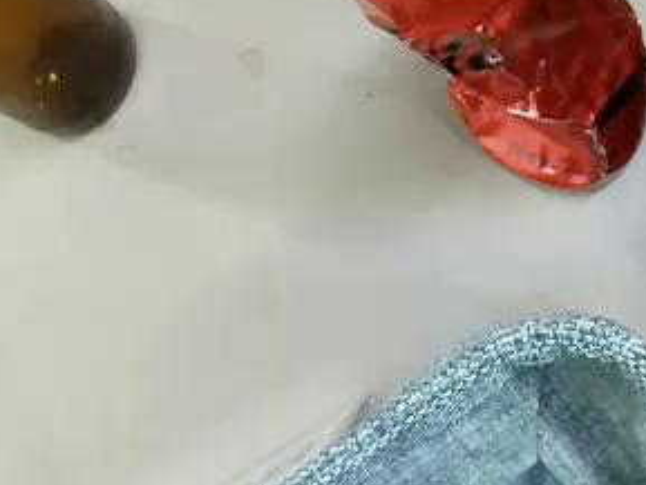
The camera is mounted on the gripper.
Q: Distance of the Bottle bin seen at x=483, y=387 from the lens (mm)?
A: 159 millimeters from the camera.
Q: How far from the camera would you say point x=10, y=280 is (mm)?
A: Somewhere near 290 millimeters.
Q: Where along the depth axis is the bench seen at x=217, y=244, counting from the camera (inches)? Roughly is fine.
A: Looks like 11 inches.
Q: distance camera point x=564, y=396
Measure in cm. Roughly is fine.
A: Point x=564, y=396 sits about 20 centimeters away.
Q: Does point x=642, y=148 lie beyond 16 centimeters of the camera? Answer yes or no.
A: Yes
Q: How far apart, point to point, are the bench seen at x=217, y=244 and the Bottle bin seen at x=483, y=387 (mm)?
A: 133 millimeters
